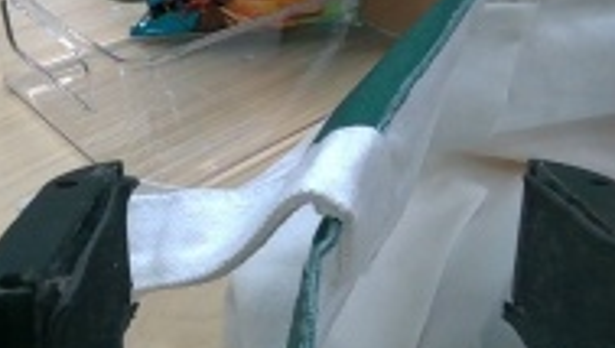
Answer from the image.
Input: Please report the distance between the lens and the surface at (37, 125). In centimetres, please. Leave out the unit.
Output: 36.4
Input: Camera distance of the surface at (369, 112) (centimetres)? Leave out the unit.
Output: 15.9
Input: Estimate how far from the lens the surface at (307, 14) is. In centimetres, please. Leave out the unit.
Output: 32.9
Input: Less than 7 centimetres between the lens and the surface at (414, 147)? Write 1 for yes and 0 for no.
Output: 0
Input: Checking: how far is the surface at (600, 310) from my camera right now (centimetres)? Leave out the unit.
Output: 8.4
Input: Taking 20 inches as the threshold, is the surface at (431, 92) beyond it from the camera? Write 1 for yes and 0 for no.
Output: 0
